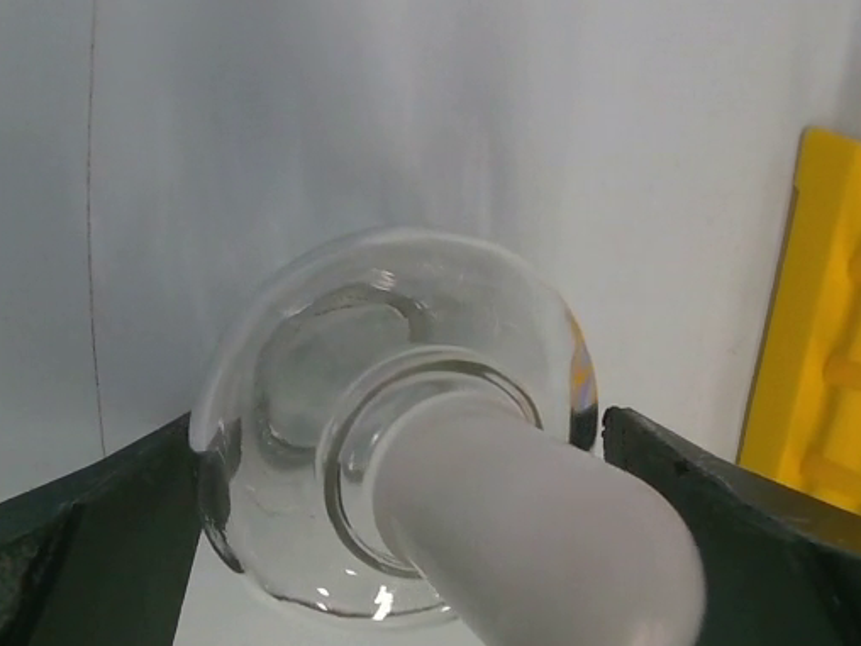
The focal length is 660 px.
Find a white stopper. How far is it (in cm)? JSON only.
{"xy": [561, 558], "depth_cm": 7.1}
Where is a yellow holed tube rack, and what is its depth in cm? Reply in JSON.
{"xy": [851, 397], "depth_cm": 20.2}
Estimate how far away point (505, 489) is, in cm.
7.8
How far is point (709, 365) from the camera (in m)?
0.196
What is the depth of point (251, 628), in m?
0.162
